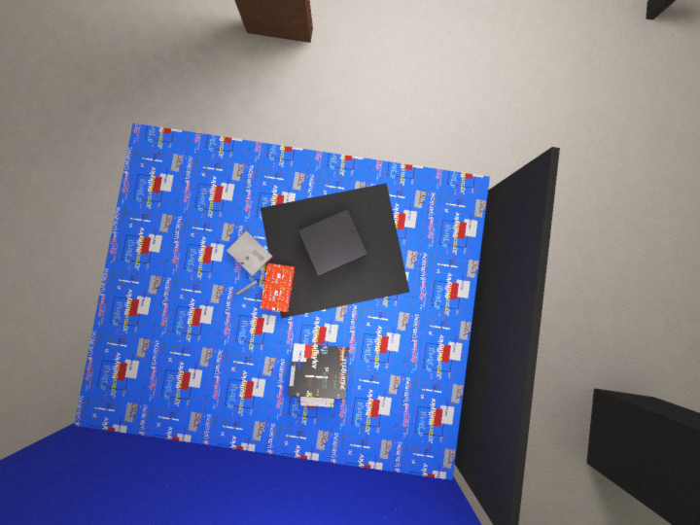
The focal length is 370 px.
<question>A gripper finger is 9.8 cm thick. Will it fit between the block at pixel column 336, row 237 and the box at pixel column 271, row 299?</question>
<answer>no</answer>
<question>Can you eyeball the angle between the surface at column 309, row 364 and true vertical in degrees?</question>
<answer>71</answer>
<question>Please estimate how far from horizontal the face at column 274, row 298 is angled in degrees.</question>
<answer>0</answer>
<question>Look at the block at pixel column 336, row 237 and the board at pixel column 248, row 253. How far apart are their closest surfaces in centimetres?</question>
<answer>10.4</answer>
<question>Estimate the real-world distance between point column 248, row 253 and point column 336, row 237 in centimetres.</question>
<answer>27.1</answer>
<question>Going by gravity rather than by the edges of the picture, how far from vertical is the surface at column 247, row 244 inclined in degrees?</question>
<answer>90</answer>
